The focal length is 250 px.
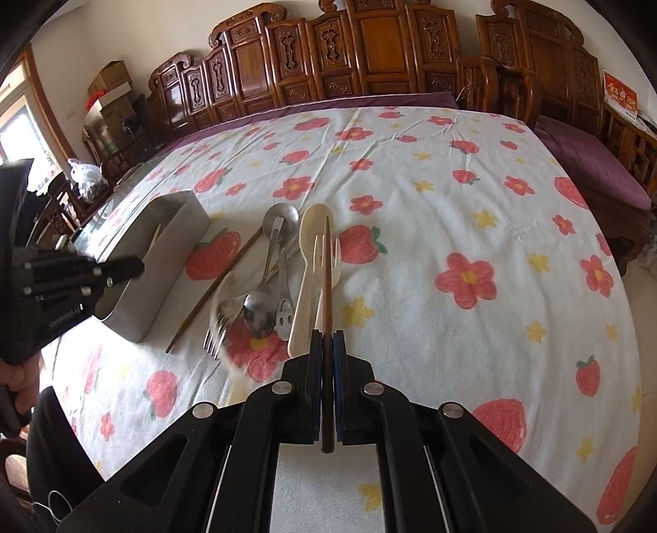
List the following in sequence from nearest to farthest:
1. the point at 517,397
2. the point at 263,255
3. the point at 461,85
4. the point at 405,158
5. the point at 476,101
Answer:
the point at 517,397
the point at 263,255
the point at 405,158
the point at 476,101
the point at 461,85

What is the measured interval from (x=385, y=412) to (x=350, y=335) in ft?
0.388

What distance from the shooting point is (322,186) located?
1.016 feet

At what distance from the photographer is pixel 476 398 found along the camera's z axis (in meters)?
0.134

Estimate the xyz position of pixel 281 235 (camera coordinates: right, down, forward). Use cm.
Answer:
(-4.8, -4.3, 26.3)

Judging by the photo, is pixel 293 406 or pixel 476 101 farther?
pixel 476 101

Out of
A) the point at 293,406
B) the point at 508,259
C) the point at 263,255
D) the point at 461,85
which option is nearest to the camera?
the point at 293,406

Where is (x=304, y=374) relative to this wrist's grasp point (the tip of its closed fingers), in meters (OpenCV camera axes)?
(-0.010, 0.000, -0.041)

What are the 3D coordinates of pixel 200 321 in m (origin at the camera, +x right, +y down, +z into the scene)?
(-0.124, 0.044, 0.223)

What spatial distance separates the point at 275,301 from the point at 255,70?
1406mm

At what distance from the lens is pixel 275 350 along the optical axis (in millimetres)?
189

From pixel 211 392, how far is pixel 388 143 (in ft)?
1.318

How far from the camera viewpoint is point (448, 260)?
0.203 metres

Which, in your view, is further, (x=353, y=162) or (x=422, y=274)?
(x=353, y=162)

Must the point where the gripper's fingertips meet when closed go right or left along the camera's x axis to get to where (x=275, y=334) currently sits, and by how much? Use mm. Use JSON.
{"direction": "left", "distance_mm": 43}

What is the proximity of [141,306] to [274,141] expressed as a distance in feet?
1.317

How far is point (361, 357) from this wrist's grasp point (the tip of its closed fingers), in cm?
5.3

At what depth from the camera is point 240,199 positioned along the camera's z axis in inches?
13.40

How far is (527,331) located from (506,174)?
0.230 m

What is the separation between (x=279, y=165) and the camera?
0.379 meters

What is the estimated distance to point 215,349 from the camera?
198mm

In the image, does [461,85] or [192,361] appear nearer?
[192,361]

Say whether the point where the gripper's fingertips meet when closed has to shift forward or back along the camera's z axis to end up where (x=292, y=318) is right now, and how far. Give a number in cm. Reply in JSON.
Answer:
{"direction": "forward", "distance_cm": 7.1}

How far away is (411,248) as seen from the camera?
220mm

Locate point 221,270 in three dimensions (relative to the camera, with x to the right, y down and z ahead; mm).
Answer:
(-113, -6, 255)

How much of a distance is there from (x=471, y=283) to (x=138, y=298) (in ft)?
1.056

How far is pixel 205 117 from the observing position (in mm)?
1248
